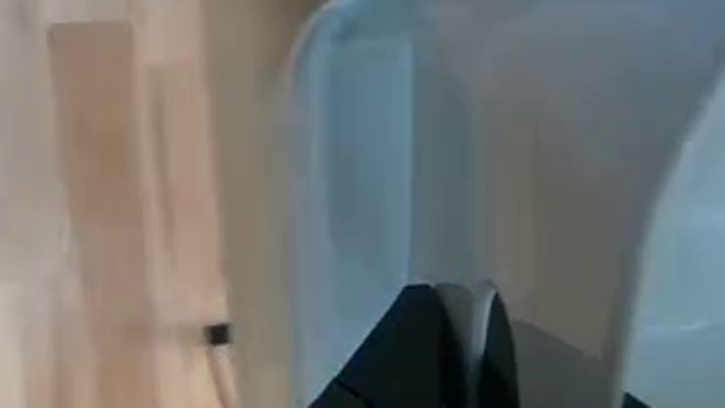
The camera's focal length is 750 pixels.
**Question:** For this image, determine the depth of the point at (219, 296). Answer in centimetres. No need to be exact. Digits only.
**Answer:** 39

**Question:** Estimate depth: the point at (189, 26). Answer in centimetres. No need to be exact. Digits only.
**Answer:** 37

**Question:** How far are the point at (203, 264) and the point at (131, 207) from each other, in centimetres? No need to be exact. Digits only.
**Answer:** 5

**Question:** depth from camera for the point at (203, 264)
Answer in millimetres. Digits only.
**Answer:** 384

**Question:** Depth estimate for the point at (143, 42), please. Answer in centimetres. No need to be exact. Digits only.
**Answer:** 36

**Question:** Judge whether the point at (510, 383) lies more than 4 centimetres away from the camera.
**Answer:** Yes.

